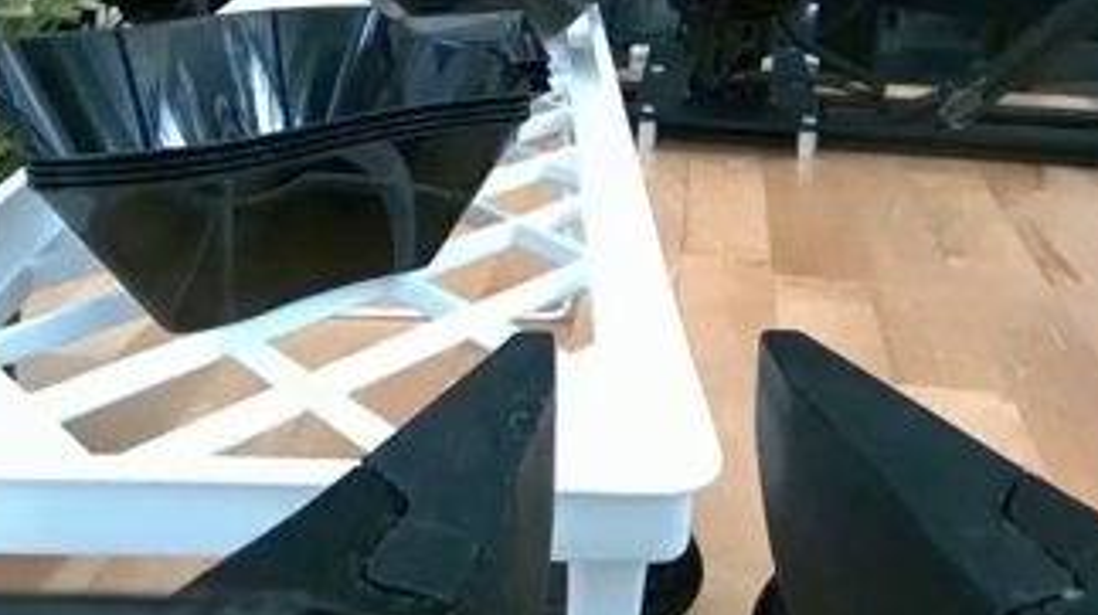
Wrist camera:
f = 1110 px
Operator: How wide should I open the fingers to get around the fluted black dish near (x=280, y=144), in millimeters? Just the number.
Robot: 80
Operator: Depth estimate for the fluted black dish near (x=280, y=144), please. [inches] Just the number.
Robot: 6.9
